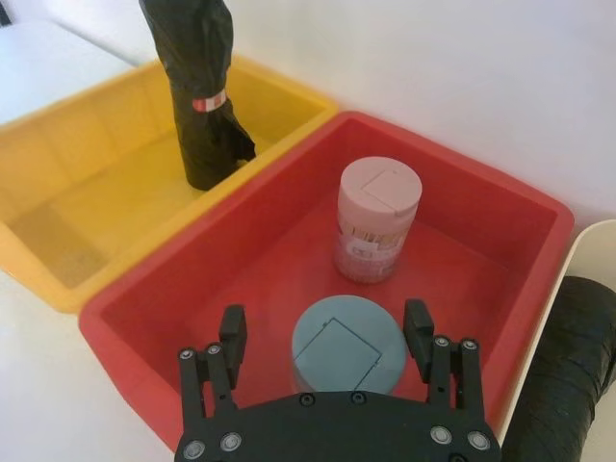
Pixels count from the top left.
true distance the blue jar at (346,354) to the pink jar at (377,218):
9 cm.
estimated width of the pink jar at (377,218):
4 cm.
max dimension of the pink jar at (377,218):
9 cm.
